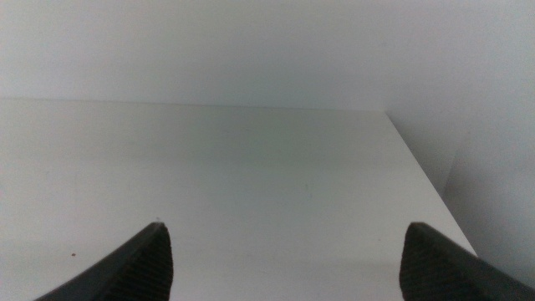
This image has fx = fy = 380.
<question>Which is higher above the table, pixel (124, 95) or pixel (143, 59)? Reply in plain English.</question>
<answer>Pixel (143, 59) is higher.</answer>
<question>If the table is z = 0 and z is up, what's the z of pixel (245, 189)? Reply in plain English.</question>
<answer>Its height is 0.0 centimeters.</answer>
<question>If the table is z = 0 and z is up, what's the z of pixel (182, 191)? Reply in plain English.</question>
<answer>It's 0.0 centimeters up.</answer>
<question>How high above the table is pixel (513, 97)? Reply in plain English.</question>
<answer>It's 6.4 centimeters up.</answer>
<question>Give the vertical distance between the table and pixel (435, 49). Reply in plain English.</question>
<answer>Its height is 11.3 centimeters.</answer>
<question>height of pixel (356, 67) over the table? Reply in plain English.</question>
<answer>Its height is 7.8 centimeters.</answer>
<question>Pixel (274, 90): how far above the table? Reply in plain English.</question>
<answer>It's 3.5 centimeters up.</answer>
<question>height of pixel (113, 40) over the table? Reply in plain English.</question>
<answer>Its height is 10.7 centimeters.</answer>
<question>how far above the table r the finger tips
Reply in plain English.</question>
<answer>The drop is 15.9 centimeters.</answer>
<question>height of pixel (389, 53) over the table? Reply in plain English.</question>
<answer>It's 10.4 centimeters up.</answer>
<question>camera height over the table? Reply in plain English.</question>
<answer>The camera is at 24.4 centimeters.</answer>
